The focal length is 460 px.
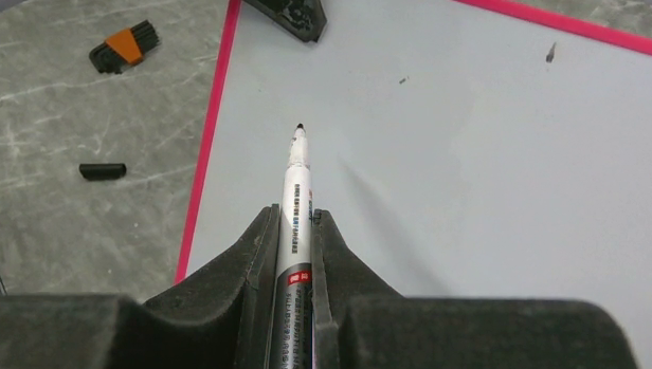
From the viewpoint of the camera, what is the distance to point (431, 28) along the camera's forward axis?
195mm

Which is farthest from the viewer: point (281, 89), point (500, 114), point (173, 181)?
point (173, 181)

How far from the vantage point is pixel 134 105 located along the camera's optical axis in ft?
1.530

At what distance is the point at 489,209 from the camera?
0.206 meters

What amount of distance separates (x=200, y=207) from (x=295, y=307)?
151 millimetres

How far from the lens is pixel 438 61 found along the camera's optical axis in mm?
198

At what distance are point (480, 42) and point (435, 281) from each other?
11.0 cm

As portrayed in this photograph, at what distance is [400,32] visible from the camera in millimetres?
198

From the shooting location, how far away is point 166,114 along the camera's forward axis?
1.509 feet

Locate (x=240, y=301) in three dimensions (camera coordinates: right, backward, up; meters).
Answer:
(-0.015, -0.079, -0.020)

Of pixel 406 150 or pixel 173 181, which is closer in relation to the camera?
pixel 406 150

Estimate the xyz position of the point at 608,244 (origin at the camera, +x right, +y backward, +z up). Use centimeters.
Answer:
(12.1, -20.0, -2.6)

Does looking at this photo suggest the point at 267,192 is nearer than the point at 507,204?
No

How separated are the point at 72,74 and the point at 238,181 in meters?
0.360

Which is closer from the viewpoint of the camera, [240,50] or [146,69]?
[240,50]

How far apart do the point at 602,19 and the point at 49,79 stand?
2.008ft

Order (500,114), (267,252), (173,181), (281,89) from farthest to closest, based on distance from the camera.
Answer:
(173,181) → (281,89) → (500,114) → (267,252)

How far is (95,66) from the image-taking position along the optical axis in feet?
1.591

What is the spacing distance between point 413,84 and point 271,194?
8.8 cm

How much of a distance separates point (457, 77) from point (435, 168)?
41 millimetres

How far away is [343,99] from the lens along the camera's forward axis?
211 mm

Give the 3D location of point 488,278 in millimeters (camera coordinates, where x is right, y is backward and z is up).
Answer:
(74, -214, -43)

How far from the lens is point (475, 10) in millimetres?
189
